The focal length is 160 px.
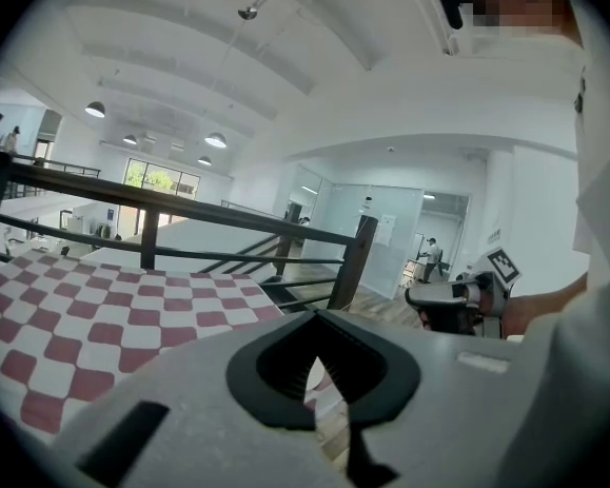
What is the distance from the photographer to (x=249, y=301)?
559 millimetres

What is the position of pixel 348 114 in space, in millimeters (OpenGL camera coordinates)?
(602, 1851, -1833)

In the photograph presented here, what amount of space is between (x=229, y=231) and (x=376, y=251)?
3.062m

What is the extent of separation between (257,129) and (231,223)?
16.957 feet

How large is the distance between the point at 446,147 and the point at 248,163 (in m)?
4.817

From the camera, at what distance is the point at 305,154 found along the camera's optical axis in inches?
102.57

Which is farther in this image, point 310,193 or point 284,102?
point 310,193

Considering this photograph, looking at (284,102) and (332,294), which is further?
(284,102)

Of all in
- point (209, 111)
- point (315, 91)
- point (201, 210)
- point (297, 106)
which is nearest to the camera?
point (201, 210)

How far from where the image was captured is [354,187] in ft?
13.365

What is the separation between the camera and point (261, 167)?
3.955 m

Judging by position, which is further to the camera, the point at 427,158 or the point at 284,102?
the point at 284,102

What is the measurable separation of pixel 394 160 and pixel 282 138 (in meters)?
2.640

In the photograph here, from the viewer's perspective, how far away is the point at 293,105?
3016 mm

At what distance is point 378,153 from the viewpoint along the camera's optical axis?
3428 mm

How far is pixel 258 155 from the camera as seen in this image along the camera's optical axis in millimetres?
3921

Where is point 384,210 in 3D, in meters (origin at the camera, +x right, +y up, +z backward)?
(1.851, 0.784, -3.446)

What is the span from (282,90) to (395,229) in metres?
4.001

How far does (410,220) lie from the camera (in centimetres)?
298.4

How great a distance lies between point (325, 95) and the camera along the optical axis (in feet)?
7.385

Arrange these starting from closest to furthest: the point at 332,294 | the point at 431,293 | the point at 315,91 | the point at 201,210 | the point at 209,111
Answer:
1. the point at 431,293
2. the point at 201,210
3. the point at 332,294
4. the point at 315,91
5. the point at 209,111

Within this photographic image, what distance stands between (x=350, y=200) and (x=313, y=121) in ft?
7.525

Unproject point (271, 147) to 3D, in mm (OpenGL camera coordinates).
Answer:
(-833, 2330, -3442)
